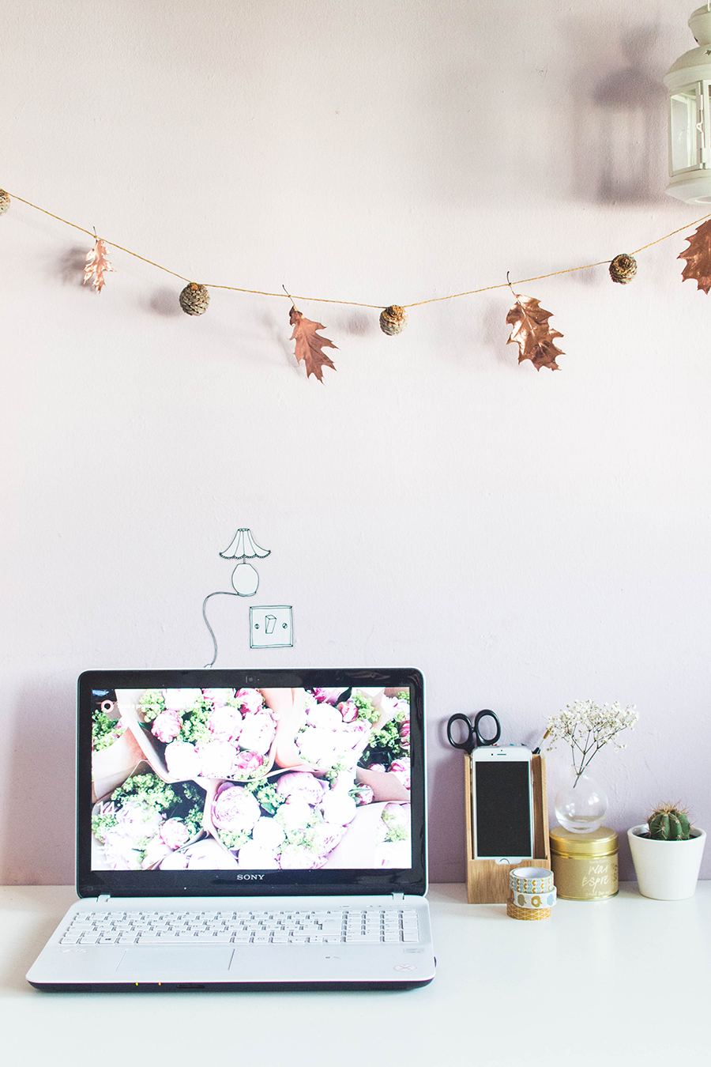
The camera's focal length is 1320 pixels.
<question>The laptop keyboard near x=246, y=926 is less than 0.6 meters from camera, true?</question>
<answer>No</answer>
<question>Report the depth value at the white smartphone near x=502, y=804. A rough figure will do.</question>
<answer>1.5 meters</answer>
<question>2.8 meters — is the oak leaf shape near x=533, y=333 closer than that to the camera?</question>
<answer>Yes</answer>
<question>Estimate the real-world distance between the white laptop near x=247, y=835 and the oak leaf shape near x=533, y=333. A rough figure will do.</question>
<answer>0.6 meters</answer>
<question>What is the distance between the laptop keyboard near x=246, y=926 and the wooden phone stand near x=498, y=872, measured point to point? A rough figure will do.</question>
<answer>0.3 meters</answer>
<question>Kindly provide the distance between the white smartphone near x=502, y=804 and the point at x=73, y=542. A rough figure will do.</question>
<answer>0.6 meters</answer>
